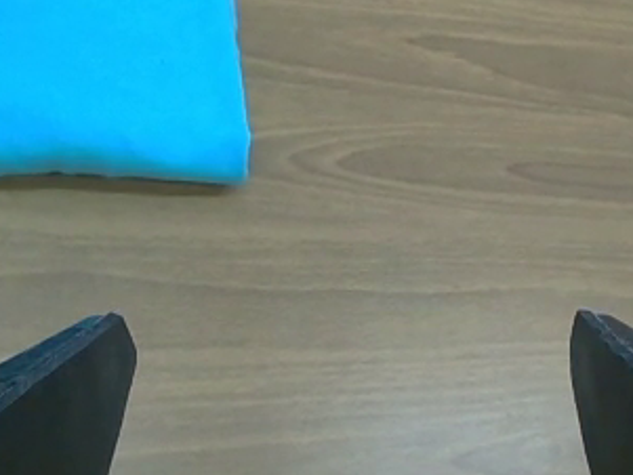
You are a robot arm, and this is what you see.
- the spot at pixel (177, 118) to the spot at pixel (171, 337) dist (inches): 3.6
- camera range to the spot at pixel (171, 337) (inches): 13.6
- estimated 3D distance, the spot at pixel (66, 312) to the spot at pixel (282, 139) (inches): 5.0
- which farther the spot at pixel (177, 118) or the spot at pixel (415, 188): spot at pixel (415, 188)
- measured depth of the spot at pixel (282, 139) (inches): 15.6
